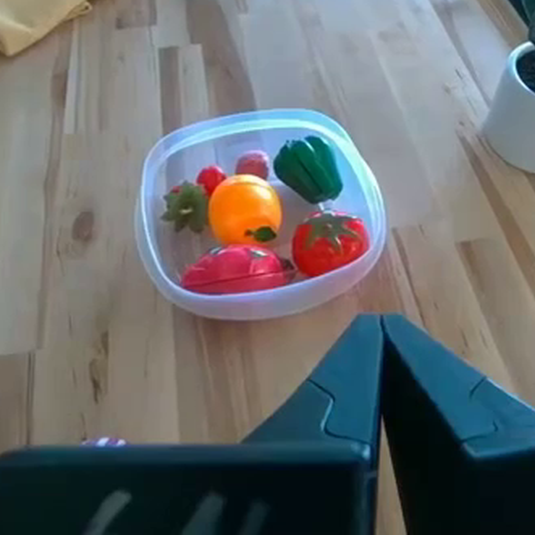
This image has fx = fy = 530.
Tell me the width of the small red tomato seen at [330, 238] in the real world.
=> 56 millimeters
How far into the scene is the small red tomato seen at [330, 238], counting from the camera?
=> 374 millimeters
